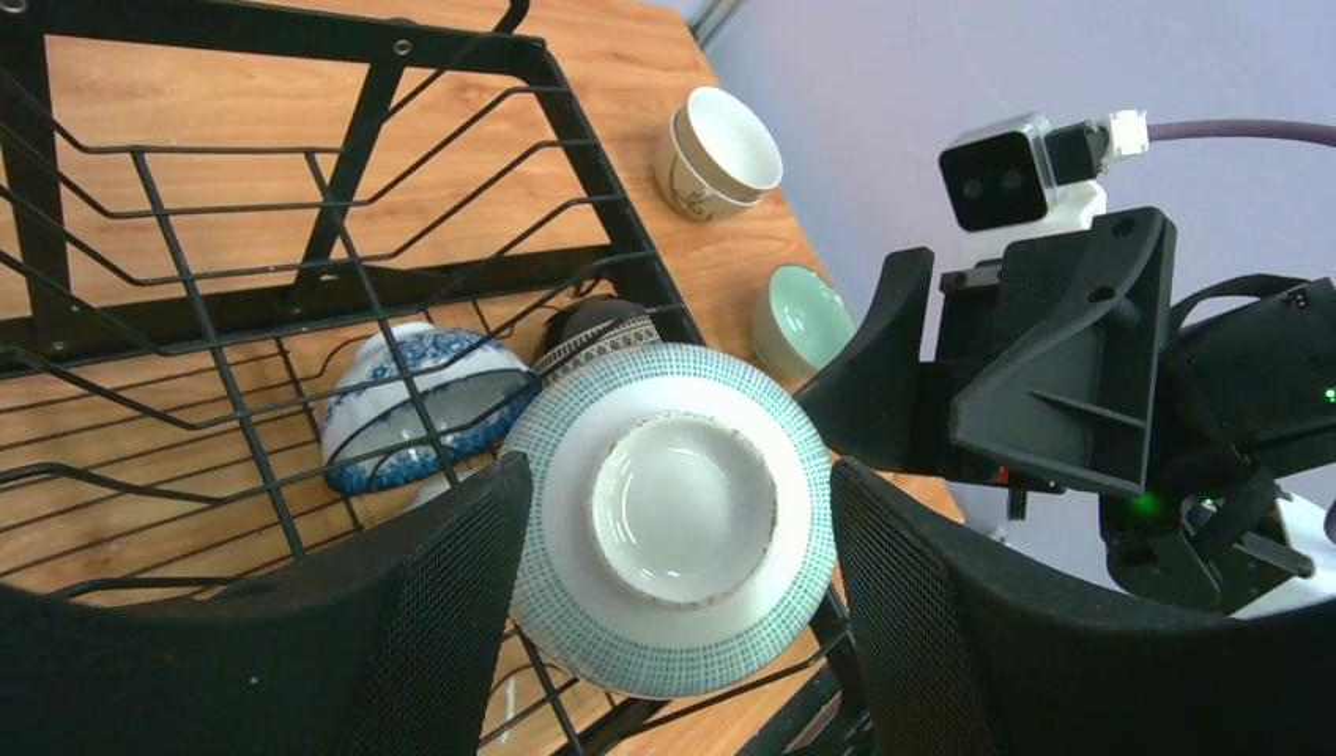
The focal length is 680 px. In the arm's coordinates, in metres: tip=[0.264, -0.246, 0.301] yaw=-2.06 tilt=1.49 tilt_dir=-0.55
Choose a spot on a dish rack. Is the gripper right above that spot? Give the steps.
Dish rack: pixel (188, 520)
Where the gripper would land: (634, 496)
Offset right in the picture ≈ -0.095 m
Offset up in the picture ≈ 0.059 m (measured in the arm's xy plane; from this camera angle, the point appears below the landing spot)
Picture right, in the arm's axes = (cos(yaw), sin(yaw)) = (cos(-2.06), sin(-2.06)) = (-0.470, -0.883)
Picture up, in the arm's axes = (-sin(yaw), cos(yaw)) = (0.883, -0.470)
Move = offset right × picture right + offset up × picture up = -0.095 × (-0.470, -0.883) + 0.059 × (0.883, -0.470) = (0.097, 0.056) m
New position = tip + move = (0.264, -0.246) + (0.097, 0.056) = (0.361, -0.190) m
Length of the move = √(0.097² + 0.056²) = 0.112 m
Lined up (within 0.02 m)? 0.112 ≥ 0.02, so no
